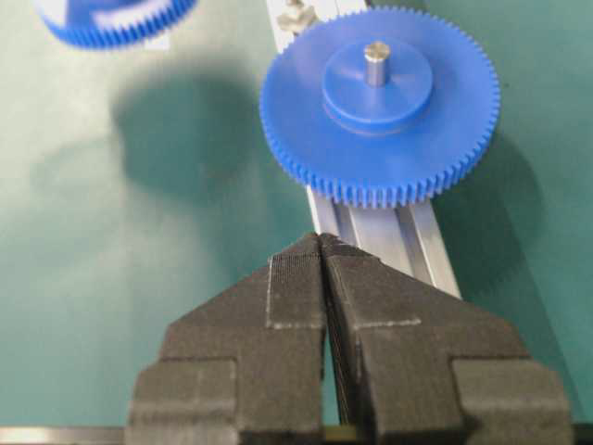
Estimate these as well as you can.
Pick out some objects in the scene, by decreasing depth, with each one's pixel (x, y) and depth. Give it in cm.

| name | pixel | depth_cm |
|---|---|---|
| metal bolt | [297, 17] | 36.6 |
| silver aluminum rail | [408, 239] | 31.2 |
| blue plastic gear | [412, 138] | 28.6 |
| metal bolt | [377, 54] | 27.8 |

